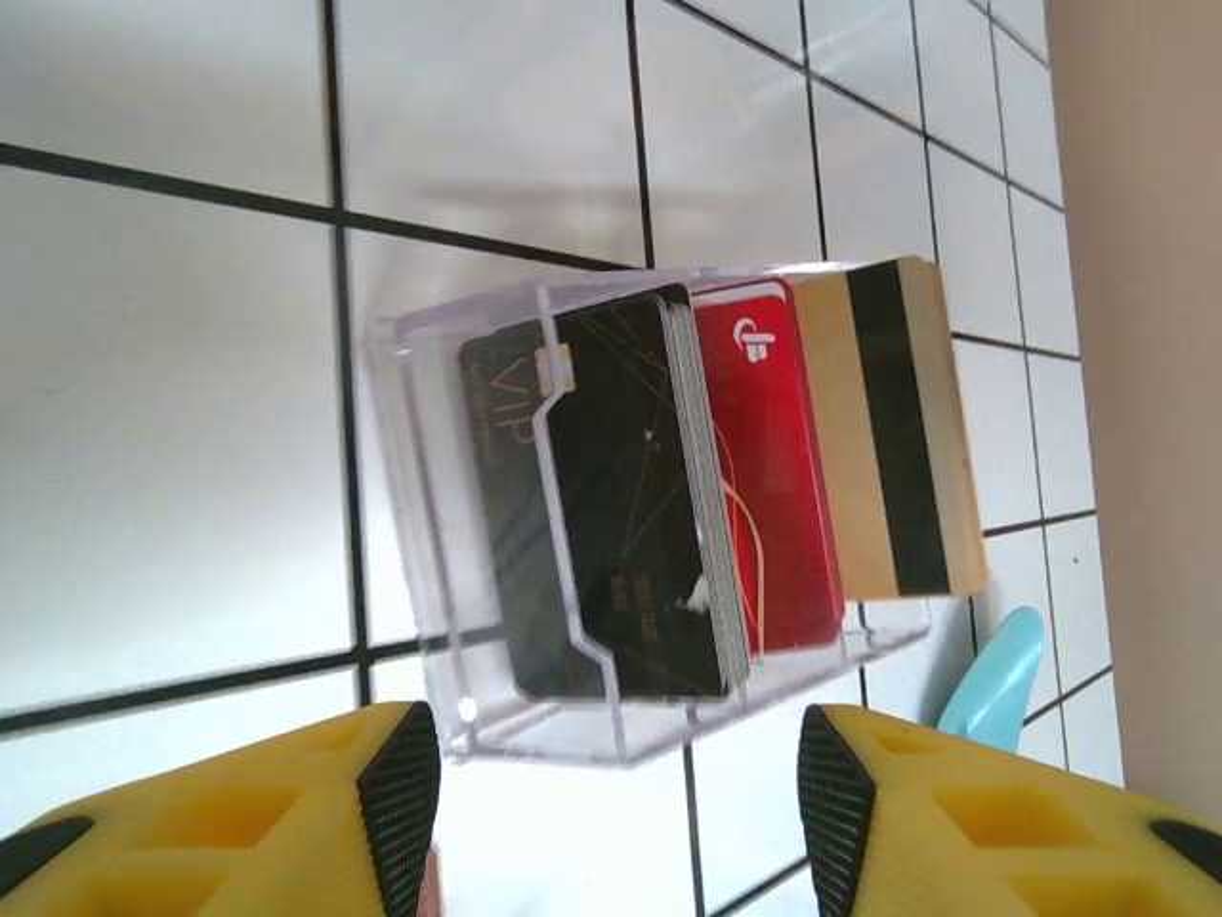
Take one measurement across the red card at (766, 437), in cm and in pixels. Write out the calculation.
Actual span ≈ 8.7 cm
Endpoints: (742, 289), (801, 645)
Span in the image = √((801 - 742)² + (645 - 289)²) = 361 px
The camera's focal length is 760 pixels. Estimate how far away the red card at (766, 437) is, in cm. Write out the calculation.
Distance from the camera = focal length × actual span / span in the image = 760 × 8.7 / 361 = 18.3 cm
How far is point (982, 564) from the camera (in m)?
0.19
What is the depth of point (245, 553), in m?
0.15
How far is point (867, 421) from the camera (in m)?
0.19
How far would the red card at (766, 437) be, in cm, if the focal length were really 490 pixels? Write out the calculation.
Distance from the camera = focal length × actual span / span in the image = 490 × 8.7 / 361 = 11.8 cm
